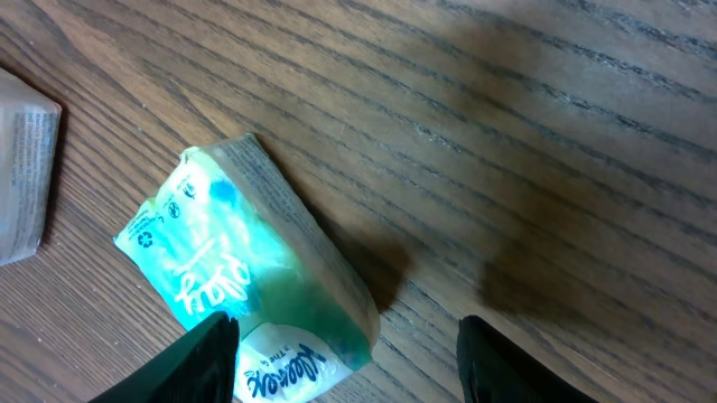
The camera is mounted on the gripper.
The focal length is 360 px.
Operator: I need to know: is the spot at pixel (76, 58) over 10 in from the camera?
A: No
B: Yes
Robot: A: No
Operator: I need to know: is the spot at pixel (91, 340) over 4 in from the camera?
A: No
B: Yes
Robot: B: Yes
Operator: I need to know: is the spot at pixel (436, 251) over 3 in from the camera?
A: Yes
B: No
Robot: A: Yes
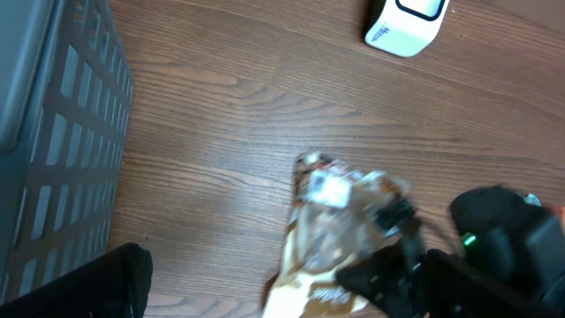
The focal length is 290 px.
Operator: I need to know: is the spot at pixel (326, 218) over 7.9 in from the camera?
A: No
B: Yes
Robot: B: Yes
Operator: I need to know: is the spot at pixel (340, 135) over 30 in from the camera?
A: Yes
B: No
Robot: B: No
Operator: I need to know: is the spot at pixel (131, 32) over 30 in from the camera?
A: No
B: Yes
Robot: A: No
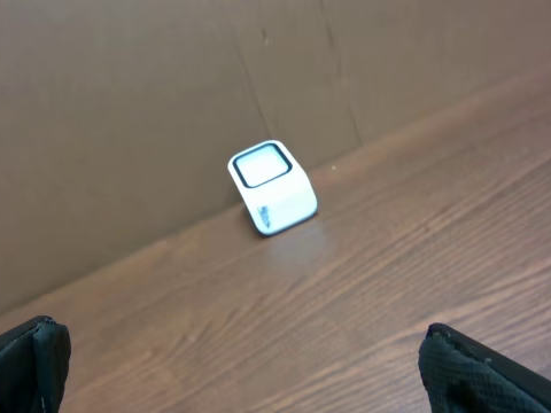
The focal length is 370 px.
Operator: I need to know: is the spot at pixel (364, 71) over 13 in from the camera?
A: Yes
B: No
Robot: A: Yes
Operator: I need to know: is the spot at pixel (57, 336) over 8 in from the camera?
A: Yes
B: No
Robot: B: No
Operator: I need to know: is the spot at pixel (357, 88) over 10 in from the camera?
A: No
B: Yes
Robot: B: Yes
